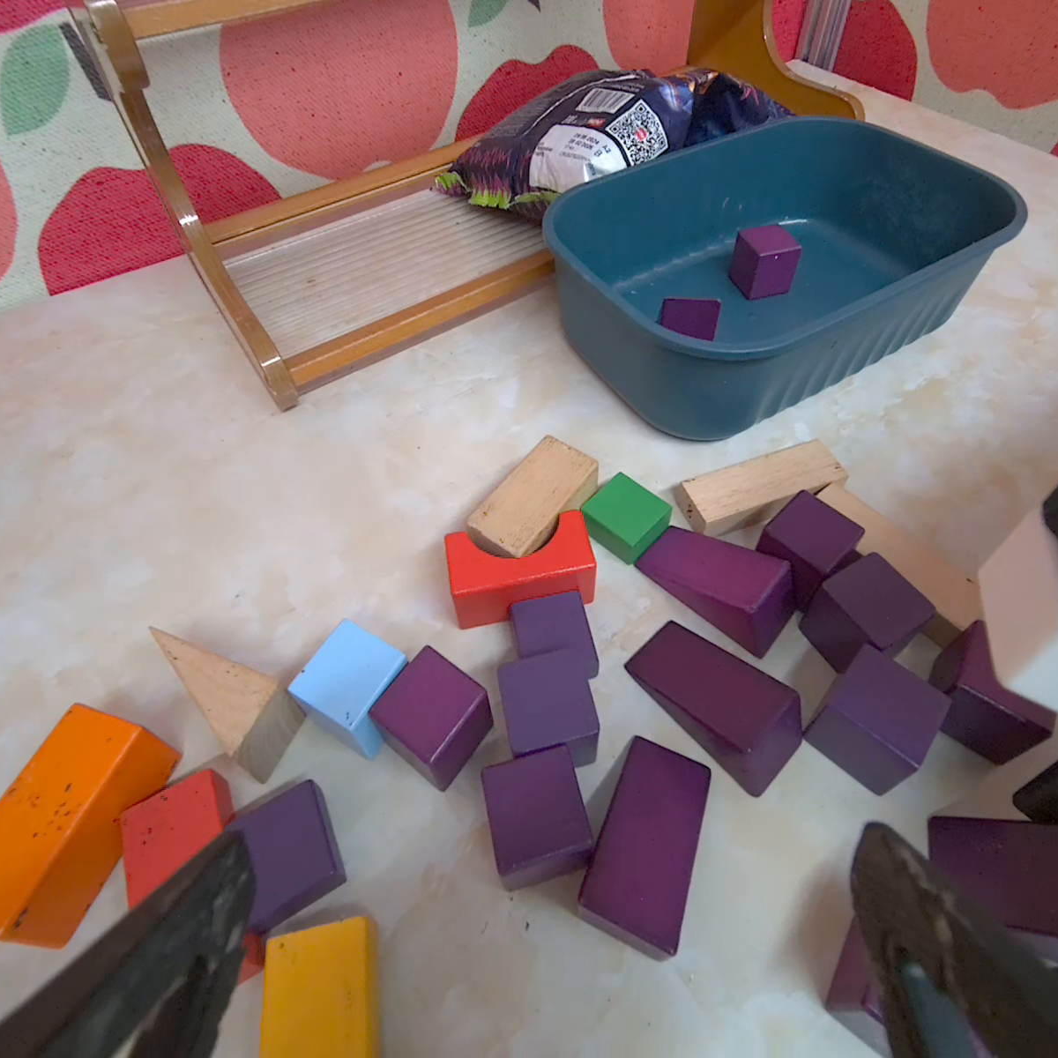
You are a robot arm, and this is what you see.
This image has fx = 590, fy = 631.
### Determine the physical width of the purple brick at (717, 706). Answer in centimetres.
Looks like 3.2 cm.

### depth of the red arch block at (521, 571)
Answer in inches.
Depth: 9.1 in.

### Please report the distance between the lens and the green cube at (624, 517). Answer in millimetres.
Approximately 261 mm.

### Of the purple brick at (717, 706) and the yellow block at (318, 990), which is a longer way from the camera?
The purple brick is further away.

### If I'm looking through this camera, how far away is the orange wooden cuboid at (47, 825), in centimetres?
Approximately 18.0 cm.

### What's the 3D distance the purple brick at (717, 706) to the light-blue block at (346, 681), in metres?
Estimated: 0.129 m.

